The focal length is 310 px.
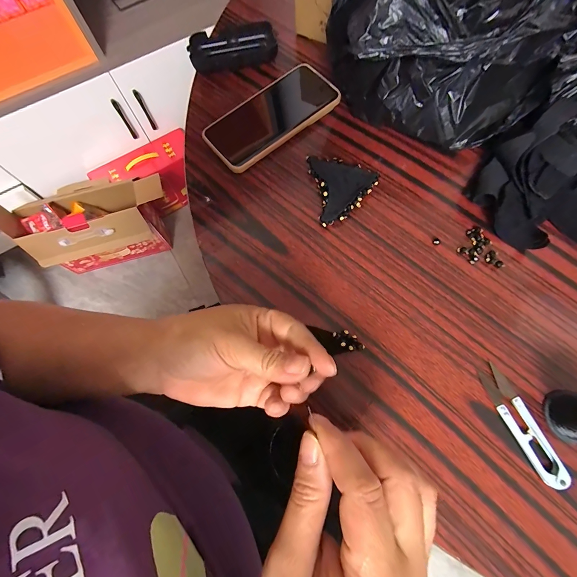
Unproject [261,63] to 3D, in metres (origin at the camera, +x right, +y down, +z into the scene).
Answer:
(-0.035, -0.296, 0.406)

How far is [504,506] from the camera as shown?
251mm

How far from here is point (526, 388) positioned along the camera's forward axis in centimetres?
27.5

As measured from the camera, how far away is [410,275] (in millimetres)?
312

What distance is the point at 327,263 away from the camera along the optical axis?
1.052ft

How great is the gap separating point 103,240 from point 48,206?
0.528 feet

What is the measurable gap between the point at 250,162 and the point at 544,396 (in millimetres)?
370

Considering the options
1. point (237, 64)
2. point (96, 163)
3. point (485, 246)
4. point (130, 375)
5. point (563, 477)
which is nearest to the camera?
point (130, 375)

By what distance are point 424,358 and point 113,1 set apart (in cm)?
126.2

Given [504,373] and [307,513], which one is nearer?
[307,513]

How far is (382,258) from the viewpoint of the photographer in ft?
1.04

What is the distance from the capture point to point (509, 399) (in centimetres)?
27.2

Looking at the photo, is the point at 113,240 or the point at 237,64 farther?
the point at 113,240

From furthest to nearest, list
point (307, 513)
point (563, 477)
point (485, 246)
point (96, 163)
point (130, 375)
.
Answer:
point (96, 163)
point (485, 246)
point (563, 477)
point (130, 375)
point (307, 513)

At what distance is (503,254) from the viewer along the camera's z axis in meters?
0.31

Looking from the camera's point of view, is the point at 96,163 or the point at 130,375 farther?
the point at 96,163

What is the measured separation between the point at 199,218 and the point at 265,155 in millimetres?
107

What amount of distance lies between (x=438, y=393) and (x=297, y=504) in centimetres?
17.9

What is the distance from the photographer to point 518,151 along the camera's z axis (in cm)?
29.4

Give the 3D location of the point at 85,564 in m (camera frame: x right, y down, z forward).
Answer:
(-0.095, 0.129, 0.144)

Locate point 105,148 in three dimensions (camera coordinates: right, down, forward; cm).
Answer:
(-57.9, -44.5, 97.7)

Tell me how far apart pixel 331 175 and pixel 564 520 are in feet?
1.20

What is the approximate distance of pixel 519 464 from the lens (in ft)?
0.84
